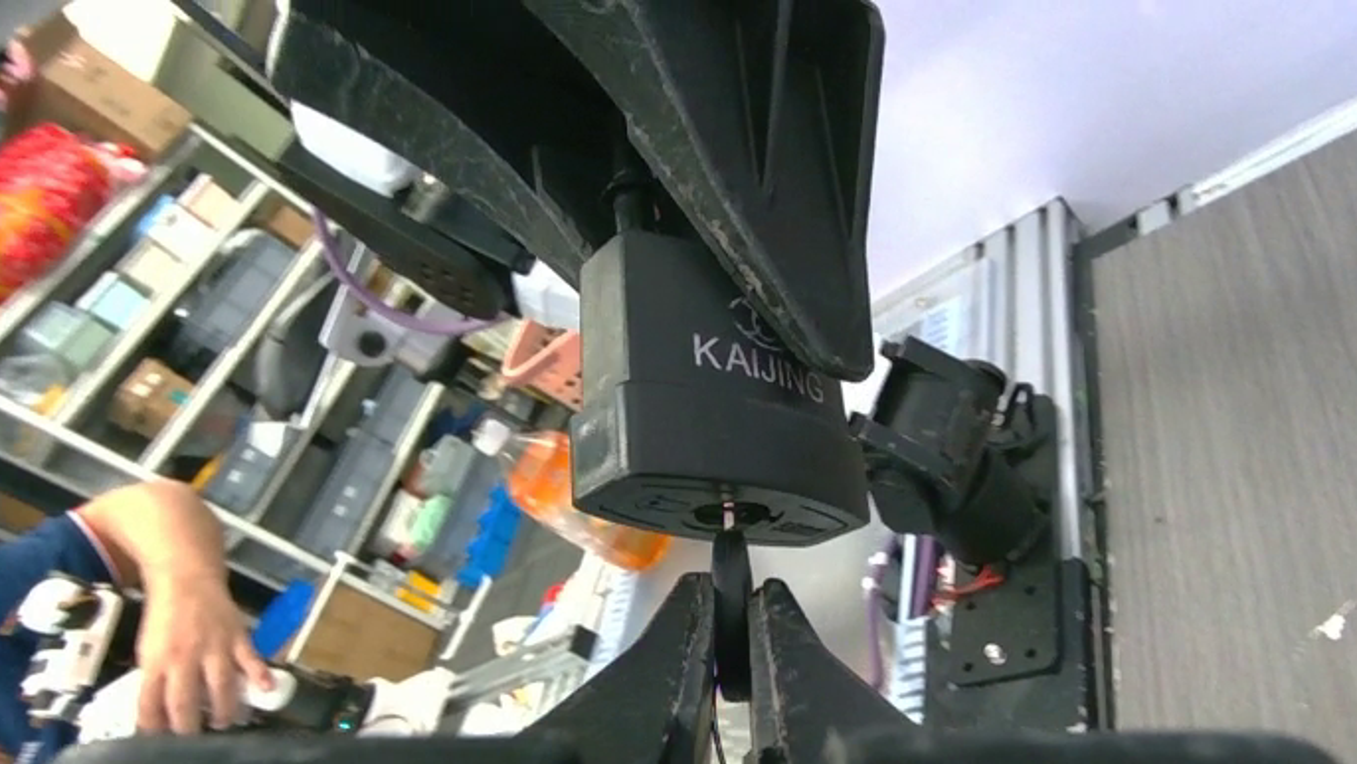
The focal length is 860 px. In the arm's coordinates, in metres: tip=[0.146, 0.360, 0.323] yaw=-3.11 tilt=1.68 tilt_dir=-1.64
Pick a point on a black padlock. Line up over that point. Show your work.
Black padlock: at (707, 426)
Going straight down, the gripper lands at: (729, 589)
Offset right in the image ≈ 0.016 m, after correcting for the viewing angle (in raw pixels, the point is left of the landing spot)
Offset up in the image ≈ 0.008 m
Image right, in the arm's axes = (cos(yaw), sin(yaw)) = (cos(-3.11), sin(-3.11)) = (-1.000, -0.032)
Image up, in the arm's axes = (-sin(yaw), cos(yaw)) = (0.032, -1.000)
Move = offset right × image right + offset up × image up = 0.016 × (-1.000, -0.032) + 0.008 × (0.032, -1.000) = (-0.016, -0.009) m
New position = tip + move = (0.146, 0.360) + (-0.016, -0.009) = (0.130, 0.351) m
Length of the move = √((-0.016)² + (-0.009)²) = 0.018 m
Lined up before the move (within 0.02 m)? 0.018 < 0.02, so yes
